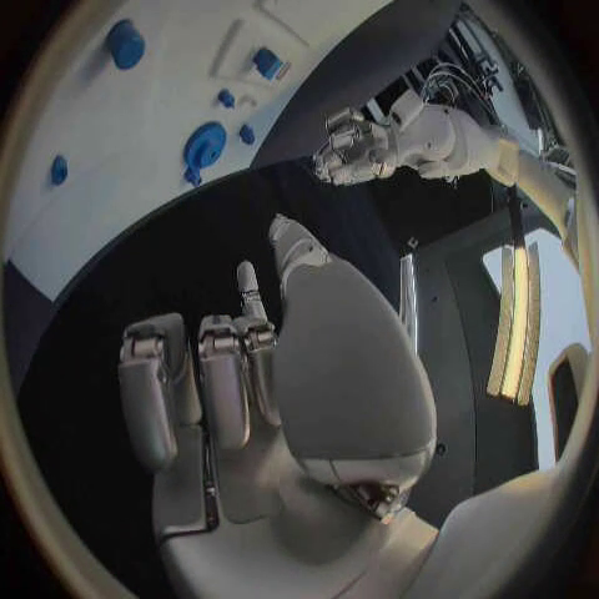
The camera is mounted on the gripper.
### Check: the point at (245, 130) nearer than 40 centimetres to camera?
Yes

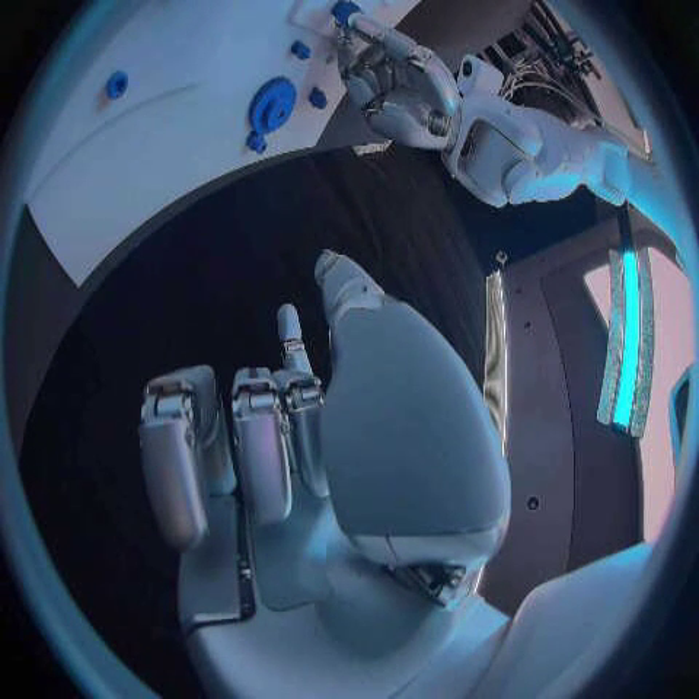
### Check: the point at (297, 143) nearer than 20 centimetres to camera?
No

